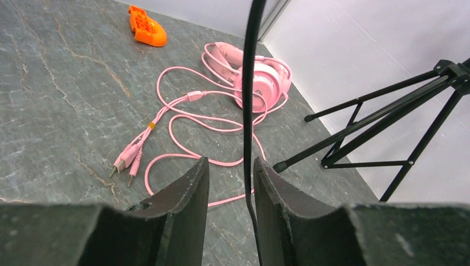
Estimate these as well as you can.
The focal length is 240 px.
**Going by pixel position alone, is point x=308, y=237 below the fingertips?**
yes

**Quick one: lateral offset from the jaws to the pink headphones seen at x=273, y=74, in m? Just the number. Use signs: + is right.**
0.080

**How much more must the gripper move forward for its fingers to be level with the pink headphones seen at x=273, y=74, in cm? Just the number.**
30.7

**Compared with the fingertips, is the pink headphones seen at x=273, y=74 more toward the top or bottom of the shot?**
top

